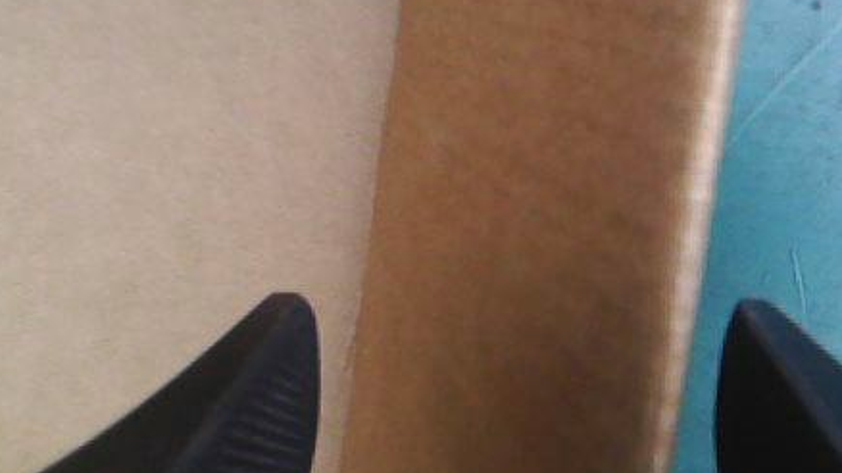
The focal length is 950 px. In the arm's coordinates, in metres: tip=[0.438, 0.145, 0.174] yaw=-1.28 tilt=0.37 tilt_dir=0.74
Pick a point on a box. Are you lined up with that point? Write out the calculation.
Box: pixel (375, 45)
Going straight down, the gripper lands at: (573, 255)
Offset right in the picture ≈ -0.043 m
Offset up in the picture ≈ 0.044 m
Picture right, in the arm's axes = (cos(yaw), sin(yaw)) = (cos(-1.28), sin(-1.28)) = (0.287, -0.958)
Picture up, in the arm's axes = (-sin(yaw), cos(yaw)) = (0.958, 0.287)
Move = offset right × picture right + offset up × picture up = -0.043 × (0.287, -0.958) + 0.044 × (0.958, 0.287) = (0.030, 0.054) m
Goal = tip + move = (0.438, 0.145) + (0.030, 0.054) = (0.468, 0.199) m
Length of the move = √(0.030² + 0.054²) = 0.062 m
Lined up (within 0.02 m)? 0.062 ≥ 0.02, so no
